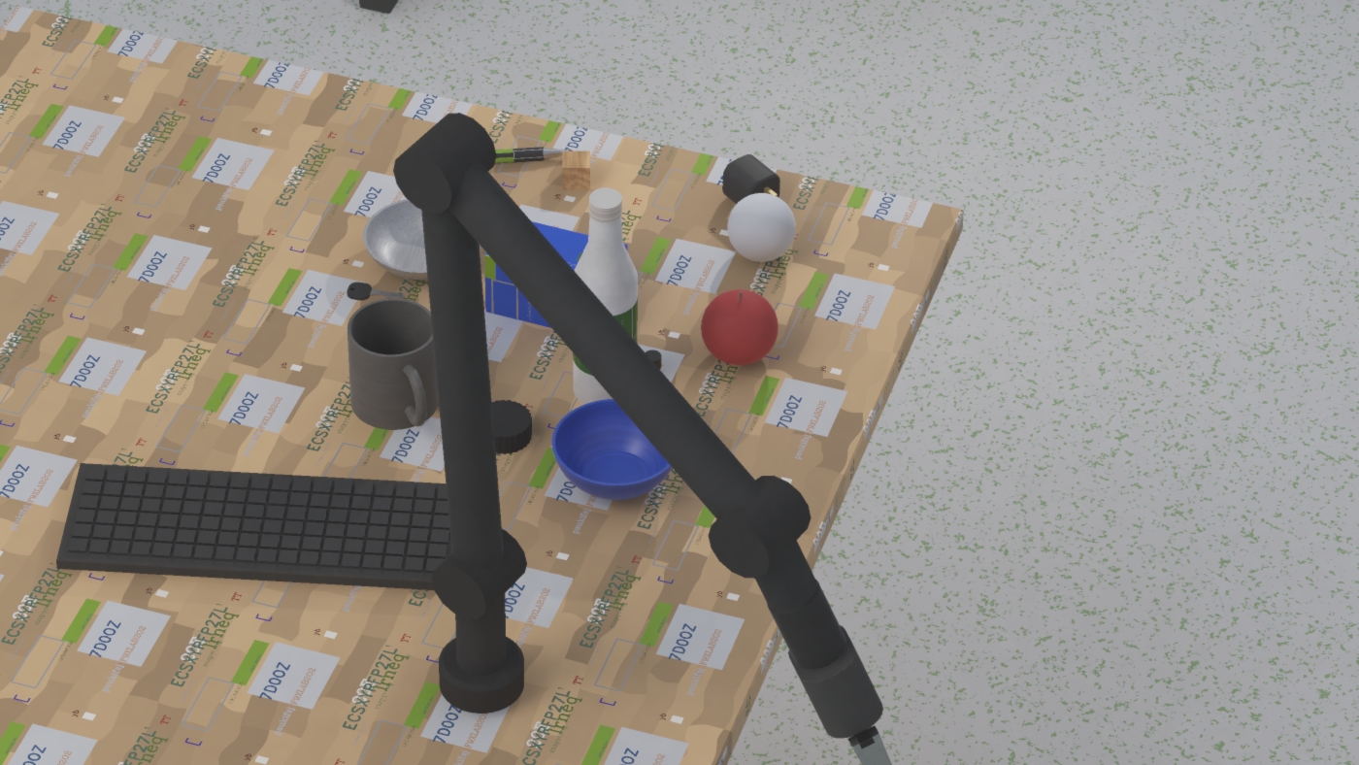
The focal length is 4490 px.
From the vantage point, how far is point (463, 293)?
3629 mm

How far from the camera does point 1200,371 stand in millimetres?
5237

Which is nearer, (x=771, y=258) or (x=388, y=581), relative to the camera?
(x=388, y=581)

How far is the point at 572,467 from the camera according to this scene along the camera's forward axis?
4137 mm

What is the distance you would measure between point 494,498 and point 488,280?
0.54 metres

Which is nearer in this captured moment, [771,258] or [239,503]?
[239,503]

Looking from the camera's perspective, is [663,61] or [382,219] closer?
[382,219]

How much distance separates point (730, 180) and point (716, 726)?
2.351ft

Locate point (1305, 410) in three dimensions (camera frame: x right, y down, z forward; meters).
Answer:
(0.723, 0.032, 5.189)

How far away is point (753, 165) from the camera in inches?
174.14

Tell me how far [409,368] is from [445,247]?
55.1 cm

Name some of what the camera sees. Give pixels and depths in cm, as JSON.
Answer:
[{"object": "plug", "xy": [748, 179], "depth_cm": 440.9}, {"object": "key", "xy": [367, 291], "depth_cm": 433.4}]

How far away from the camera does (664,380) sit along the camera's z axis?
3.54m

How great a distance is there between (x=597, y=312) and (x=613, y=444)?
0.64 m

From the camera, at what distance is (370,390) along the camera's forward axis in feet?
13.66

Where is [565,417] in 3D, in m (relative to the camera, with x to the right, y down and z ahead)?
(-0.105, 0.033, 4.139)

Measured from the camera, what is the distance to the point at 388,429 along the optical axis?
4190 mm

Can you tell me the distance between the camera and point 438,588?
384.3cm
